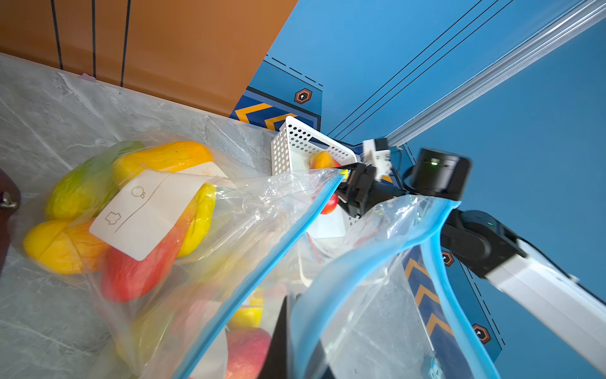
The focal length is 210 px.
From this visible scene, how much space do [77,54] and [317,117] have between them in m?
0.48

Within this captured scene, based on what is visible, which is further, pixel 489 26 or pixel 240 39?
pixel 489 26

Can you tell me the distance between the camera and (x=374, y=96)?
0.59m

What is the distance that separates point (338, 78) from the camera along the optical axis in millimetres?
503

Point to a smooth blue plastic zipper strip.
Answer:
(271,262)

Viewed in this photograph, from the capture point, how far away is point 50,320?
0.707ft

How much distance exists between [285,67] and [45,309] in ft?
1.55

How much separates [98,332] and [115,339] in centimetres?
2.4

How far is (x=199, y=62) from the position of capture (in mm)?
384

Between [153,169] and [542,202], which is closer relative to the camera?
[153,169]

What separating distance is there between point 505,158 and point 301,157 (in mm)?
565

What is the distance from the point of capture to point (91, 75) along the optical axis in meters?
0.35

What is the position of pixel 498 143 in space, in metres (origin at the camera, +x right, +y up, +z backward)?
(0.569, 0.112, -0.599)

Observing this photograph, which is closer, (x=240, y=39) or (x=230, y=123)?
(x=240, y=39)

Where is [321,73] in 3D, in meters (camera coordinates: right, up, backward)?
(0.055, 0.237, -0.478)

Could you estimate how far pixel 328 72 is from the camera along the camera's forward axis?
480 mm

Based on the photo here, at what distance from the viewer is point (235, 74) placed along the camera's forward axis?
42.3 cm

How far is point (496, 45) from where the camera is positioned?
0.54 metres
